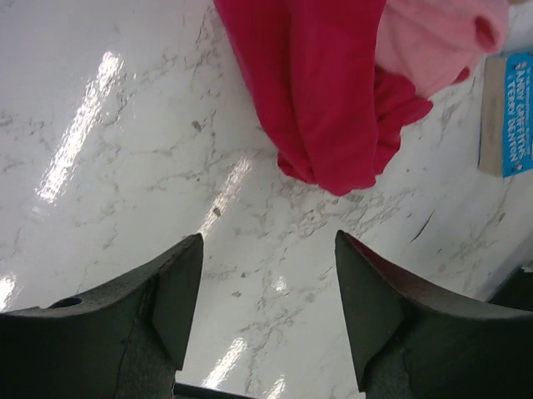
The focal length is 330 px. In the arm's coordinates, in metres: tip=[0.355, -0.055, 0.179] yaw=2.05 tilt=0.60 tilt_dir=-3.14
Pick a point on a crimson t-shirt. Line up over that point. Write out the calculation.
Crimson t-shirt: at (325, 99)
Where the gripper would land: (214, 160)
Offset right in the image: about 0.077 m
Offset up in the image: about 0.055 m
Image right, in the arm's axes = (cos(yaw), sin(yaw)) = (cos(2.05), sin(2.05)) = (-0.461, 0.887)
Image up, in the arm's axes = (-sin(yaw), cos(yaw)) = (-0.887, -0.461)
Move = offset right * image right + offset up * image up = 0.077 * (-0.461, 0.887) + 0.055 * (-0.887, -0.461) = (-0.084, 0.043) m
New position = tip + move = (0.355, -0.055) + (-0.084, 0.043) = (0.271, -0.012) m
Distance to move = sqrt((-0.084)^2 + 0.043^2) = 0.094 m
Already lined up (within 0.02 m)? 0.094 >= 0.02, so no
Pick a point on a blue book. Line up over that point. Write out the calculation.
Blue book: at (505, 112)
Where the gripper would land: (214, 160)
Offset right in the image: about 0.302 m
Offset up in the image: about 0.036 m
Image right, in the arm's axes = (cos(yaw), sin(yaw)) = (cos(2.05), sin(2.05)) = (-0.461, 0.887)
Image up, in the arm's axes = (-sin(yaw), cos(yaw)) = (-0.887, -0.461)
Move = offset right * image right + offset up * image up = 0.302 * (-0.461, 0.887) + 0.036 * (-0.887, -0.461) = (-0.171, 0.251) m
New position = tip + move = (0.355, -0.055) + (-0.171, 0.251) = (0.184, 0.196) m
Distance to move = sqrt((-0.171)^2 + 0.251^2) = 0.304 m
Already lined up (within 0.02 m)? 0.304 >= 0.02, so no
